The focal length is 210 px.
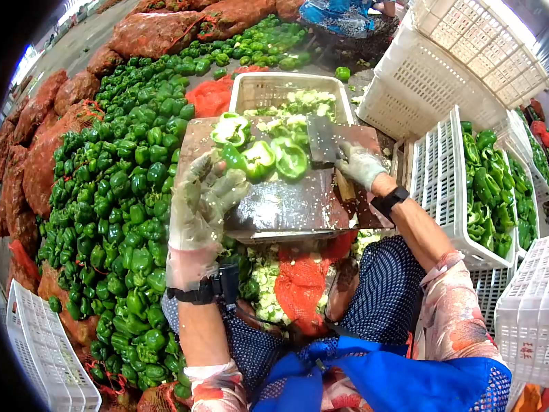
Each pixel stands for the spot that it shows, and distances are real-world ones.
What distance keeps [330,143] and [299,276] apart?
39.8 centimetres

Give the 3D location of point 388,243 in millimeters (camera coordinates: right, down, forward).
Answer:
(233, 77, 385)

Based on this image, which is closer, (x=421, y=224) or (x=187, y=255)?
(x=187, y=255)

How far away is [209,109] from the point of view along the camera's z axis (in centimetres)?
73.4

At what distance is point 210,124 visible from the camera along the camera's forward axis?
0.507m

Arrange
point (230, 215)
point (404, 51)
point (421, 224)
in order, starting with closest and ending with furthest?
point (421, 224)
point (230, 215)
point (404, 51)

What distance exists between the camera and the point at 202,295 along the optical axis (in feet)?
0.846

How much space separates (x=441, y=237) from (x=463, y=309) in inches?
4.96

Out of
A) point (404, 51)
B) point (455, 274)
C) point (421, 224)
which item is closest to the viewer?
point (455, 274)

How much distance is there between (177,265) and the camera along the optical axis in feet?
0.787

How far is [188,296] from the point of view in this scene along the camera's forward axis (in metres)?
0.251

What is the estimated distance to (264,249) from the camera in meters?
0.709

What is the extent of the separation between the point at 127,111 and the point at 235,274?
1059 mm

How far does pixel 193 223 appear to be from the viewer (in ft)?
0.794

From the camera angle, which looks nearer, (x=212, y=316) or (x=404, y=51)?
(x=212, y=316)

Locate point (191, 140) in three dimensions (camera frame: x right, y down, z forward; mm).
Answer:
(-217, -168, 497)

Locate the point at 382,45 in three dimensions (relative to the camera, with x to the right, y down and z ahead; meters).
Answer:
(0.651, -1.076, 0.950)

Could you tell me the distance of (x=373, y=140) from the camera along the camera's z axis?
525 millimetres

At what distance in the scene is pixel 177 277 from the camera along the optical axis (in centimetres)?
24.1

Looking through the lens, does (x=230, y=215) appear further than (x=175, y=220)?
Yes

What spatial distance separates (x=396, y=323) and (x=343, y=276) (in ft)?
1.178

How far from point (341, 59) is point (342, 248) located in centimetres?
124.8

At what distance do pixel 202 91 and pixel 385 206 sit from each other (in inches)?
32.86
